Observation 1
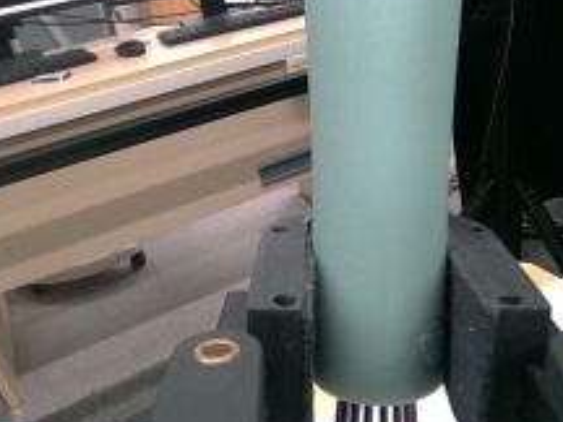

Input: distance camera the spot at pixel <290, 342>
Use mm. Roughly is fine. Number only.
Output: 76
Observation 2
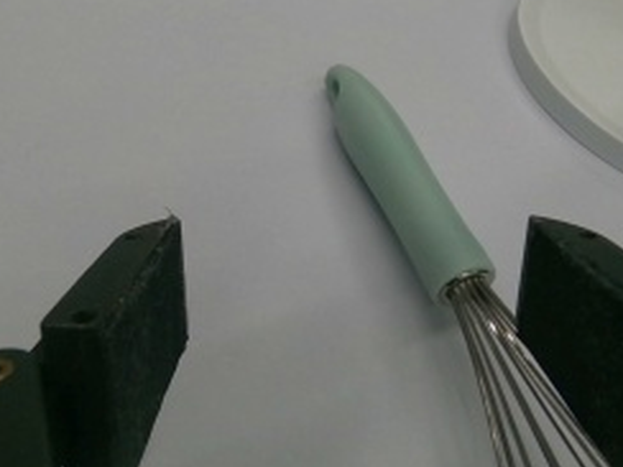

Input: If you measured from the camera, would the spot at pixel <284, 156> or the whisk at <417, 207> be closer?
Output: whisk at <417, 207>
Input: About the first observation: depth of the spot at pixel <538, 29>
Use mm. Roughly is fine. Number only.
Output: 1346
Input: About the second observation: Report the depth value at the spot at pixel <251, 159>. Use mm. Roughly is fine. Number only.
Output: 223
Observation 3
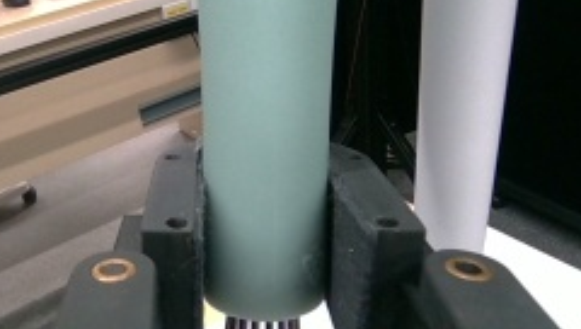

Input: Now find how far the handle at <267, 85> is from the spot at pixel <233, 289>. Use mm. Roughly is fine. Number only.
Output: 36
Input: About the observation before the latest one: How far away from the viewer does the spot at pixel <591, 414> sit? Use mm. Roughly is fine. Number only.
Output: 82
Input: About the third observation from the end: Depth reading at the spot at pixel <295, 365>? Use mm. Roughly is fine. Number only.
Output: 77
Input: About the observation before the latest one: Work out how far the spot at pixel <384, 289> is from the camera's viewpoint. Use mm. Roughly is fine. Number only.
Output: 193
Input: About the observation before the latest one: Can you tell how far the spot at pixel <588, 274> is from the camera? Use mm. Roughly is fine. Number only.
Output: 83
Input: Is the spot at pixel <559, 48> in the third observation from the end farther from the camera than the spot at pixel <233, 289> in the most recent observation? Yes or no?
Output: yes
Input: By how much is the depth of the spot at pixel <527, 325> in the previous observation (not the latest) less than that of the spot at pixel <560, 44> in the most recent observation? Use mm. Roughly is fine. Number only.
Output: 1120
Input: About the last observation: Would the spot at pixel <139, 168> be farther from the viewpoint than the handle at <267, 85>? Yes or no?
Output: yes
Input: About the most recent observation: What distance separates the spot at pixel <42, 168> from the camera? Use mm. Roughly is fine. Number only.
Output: 1312
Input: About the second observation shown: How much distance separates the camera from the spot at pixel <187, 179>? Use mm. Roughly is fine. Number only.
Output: 214
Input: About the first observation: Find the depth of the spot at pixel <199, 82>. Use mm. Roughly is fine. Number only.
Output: 1302
